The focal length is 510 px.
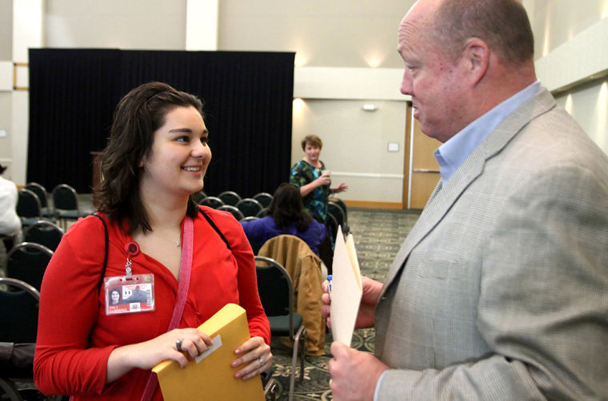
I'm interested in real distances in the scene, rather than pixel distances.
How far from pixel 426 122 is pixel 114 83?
44.3 ft

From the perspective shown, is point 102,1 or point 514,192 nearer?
point 514,192

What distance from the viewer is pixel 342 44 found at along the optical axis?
1316 centimetres

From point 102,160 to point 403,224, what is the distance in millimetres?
9759

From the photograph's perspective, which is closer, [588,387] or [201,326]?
[588,387]

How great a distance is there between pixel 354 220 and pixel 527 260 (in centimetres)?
1052

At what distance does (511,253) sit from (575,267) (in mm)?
90

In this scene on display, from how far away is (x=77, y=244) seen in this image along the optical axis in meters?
1.32

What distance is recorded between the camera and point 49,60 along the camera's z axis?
1328cm

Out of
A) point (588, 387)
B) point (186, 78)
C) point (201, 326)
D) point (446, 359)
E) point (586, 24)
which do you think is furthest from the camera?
point (186, 78)

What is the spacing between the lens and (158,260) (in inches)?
56.2

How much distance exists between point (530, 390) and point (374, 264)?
243 inches

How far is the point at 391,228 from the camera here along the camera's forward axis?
10.3 meters

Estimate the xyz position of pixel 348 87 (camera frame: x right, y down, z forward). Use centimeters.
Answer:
(113, -287, 1302)

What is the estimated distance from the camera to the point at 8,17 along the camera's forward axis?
13.9 meters

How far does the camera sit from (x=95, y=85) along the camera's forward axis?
1327cm

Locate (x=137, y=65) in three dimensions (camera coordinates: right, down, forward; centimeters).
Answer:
(-421, -340, 1297)

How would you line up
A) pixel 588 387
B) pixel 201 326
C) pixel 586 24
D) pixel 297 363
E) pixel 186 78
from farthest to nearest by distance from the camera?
pixel 186 78, pixel 586 24, pixel 297 363, pixel 201 326, pixel 588 387

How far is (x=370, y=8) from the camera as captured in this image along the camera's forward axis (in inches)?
516

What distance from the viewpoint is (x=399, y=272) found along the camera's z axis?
102cm

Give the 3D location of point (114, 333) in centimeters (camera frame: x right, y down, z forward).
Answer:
(-50, 35, 135)

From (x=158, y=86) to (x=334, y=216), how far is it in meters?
5.26

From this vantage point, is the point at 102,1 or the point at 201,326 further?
the point at 102,1
